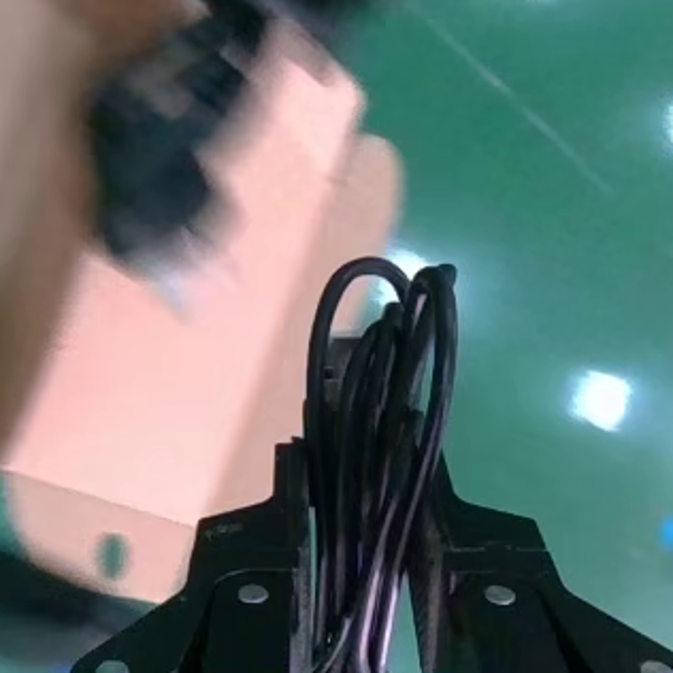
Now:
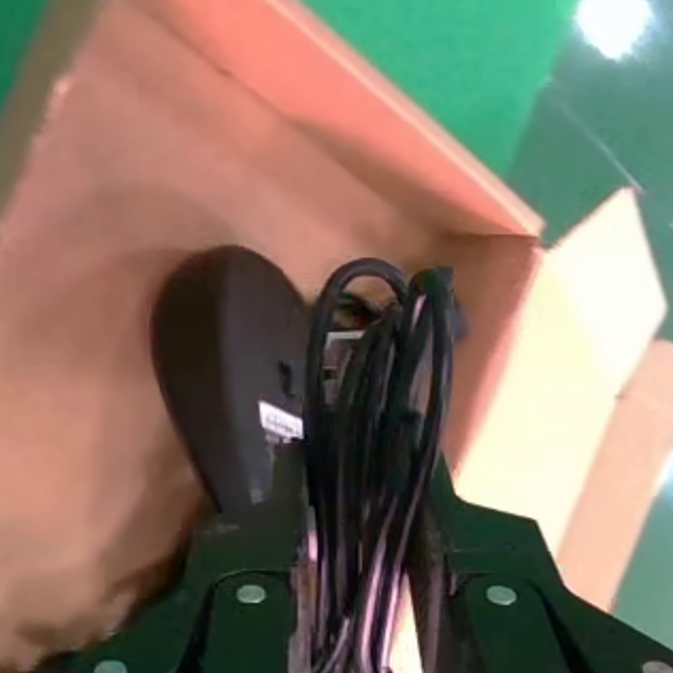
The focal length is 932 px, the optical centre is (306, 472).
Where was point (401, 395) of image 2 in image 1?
on the gripper
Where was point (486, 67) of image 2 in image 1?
out of view
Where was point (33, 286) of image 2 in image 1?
out of view
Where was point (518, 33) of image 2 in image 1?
out of view
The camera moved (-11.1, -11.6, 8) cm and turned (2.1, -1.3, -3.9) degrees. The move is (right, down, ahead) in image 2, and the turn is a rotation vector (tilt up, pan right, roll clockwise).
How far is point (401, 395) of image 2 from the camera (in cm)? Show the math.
Same point in image 1: it moves with the camera, so can't triangulate
Depth ≈ 13.9 cm
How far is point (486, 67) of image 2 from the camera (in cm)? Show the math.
Same point in image 1: out of view, so can't triangulate
Depth ≈ 36.0 cm
